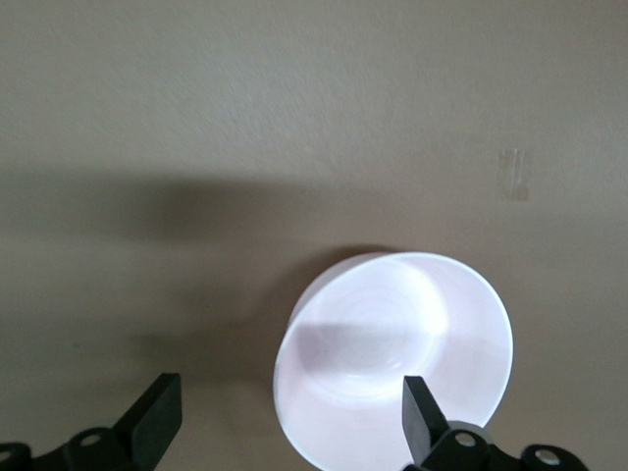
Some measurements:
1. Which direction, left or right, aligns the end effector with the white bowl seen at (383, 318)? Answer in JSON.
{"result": "right"}
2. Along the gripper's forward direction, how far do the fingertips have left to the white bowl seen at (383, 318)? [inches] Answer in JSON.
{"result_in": 2.4}
